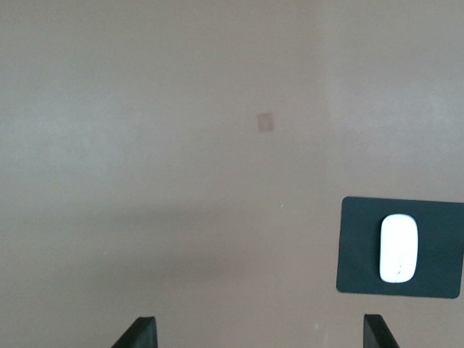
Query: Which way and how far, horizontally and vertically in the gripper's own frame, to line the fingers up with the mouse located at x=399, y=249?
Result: 19 centimetres to the right, 7 centimetres down
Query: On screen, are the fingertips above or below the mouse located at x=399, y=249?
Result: Below
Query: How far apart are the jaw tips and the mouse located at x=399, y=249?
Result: Approx. 44 centimetres
